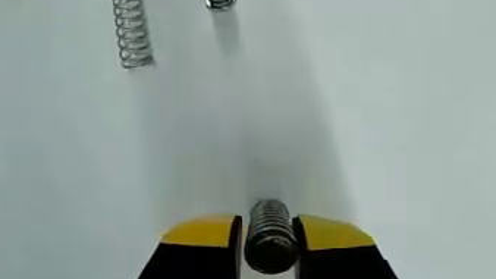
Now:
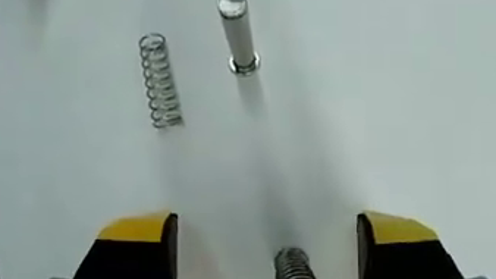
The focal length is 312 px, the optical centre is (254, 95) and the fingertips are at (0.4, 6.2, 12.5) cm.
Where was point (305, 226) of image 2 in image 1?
[283, 175]
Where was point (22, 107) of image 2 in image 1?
out of view
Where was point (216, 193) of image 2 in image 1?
[187, 137]
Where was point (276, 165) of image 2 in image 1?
[251, 106]
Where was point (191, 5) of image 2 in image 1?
out of view
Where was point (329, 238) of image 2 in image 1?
[308, 190]
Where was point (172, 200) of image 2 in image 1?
[142, 147]
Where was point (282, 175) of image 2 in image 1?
[258, 118]
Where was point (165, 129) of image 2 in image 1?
[135, 69]
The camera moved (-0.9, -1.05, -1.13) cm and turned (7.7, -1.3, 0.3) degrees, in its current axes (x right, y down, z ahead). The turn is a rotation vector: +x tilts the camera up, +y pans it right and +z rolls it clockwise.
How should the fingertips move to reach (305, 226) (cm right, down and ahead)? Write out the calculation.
Match in image 1: (283, 175)
Lens distortion: too large to triangulate
Depth by eye ≈ 14.3 cm
Right of the camera ≈ 2.5 cm
Down from the camera ≈ 6.5 cm
From the fingertips = (right, down, depth) − fingertips = (2.5, 6.5, 14.3) − (0.4, 6.2, 12.5) = (2.1, 0.3, 1.8) cm
Between the fingers? no
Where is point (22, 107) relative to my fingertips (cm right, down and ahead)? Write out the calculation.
Match in image 1: out of view, so can't triangulate
Depth by eye ≈ 17.1 cm
Right of the camera ≈ -16.0 cm
Down from the camera ≈ 0.9 cm
From the fingertips = (right, down, depth) − fingertips = (-16.0, 0.9, 17.1) − (0.4, 6.2, 12.5) = (-16.4, -5.3, 4.6) cm
Between the fingers? no
